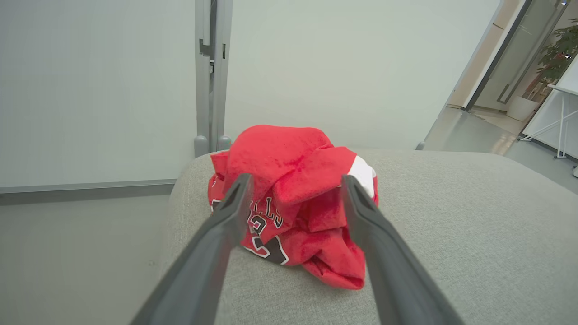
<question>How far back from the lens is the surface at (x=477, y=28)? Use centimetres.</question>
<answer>74.0 centimetres</answer>
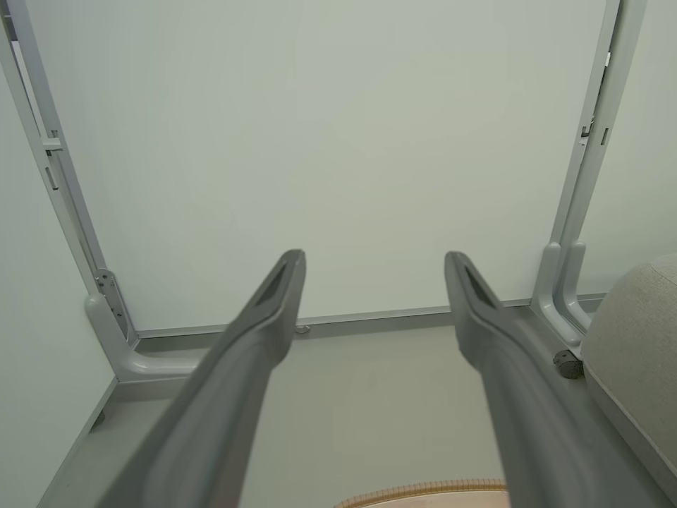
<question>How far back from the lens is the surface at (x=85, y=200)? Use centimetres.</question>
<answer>61.3 centimetres</answer>
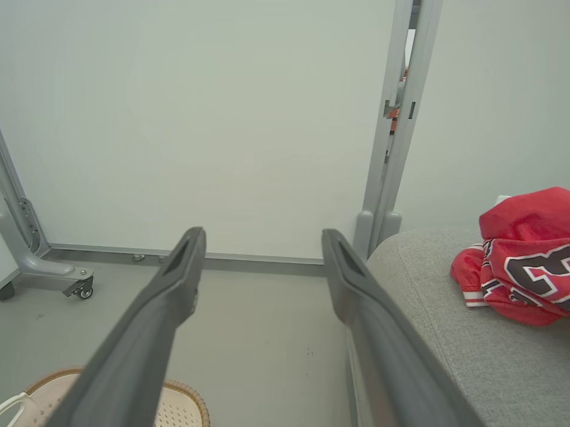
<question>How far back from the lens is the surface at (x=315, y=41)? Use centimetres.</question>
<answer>56.8 centimetres</answer>
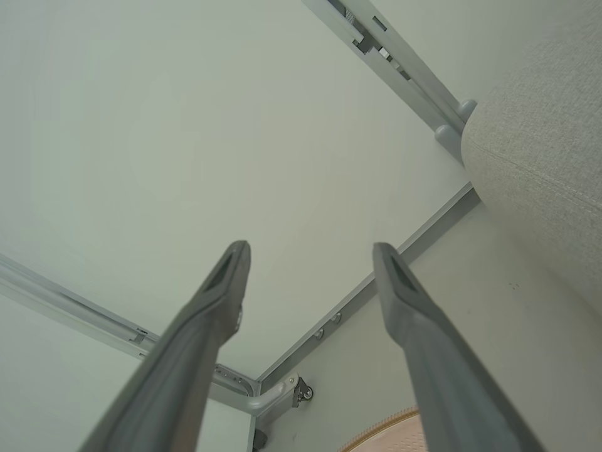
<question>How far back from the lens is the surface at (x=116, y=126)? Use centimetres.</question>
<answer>65.0 centimetres</answer>
